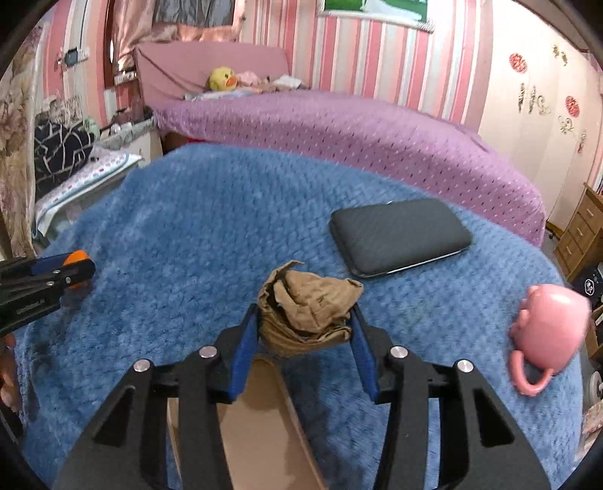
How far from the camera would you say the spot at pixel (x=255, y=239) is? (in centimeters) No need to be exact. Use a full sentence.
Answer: Measured from the camera, the spot at pixel (x=255, y=239) is 21 centimeters away.
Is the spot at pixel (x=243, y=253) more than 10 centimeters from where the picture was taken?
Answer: Yes
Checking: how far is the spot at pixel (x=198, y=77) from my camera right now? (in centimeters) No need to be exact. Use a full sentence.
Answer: Seen from the camera, the spot at pixel (x=198, y=77) lies at a depth of 128 centimeters.
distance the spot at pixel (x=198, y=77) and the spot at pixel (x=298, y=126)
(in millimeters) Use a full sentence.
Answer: Measured in 3D, the distance from the spot at pixel (x=198, y=77) to the spot at pixel (x=298, y=126) is 1232 millimeters.
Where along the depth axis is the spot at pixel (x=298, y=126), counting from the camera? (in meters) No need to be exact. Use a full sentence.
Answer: The spot at pixel (x=298, y=126) is at a depth of 0.80 meters.
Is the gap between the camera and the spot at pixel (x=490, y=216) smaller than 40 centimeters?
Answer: No
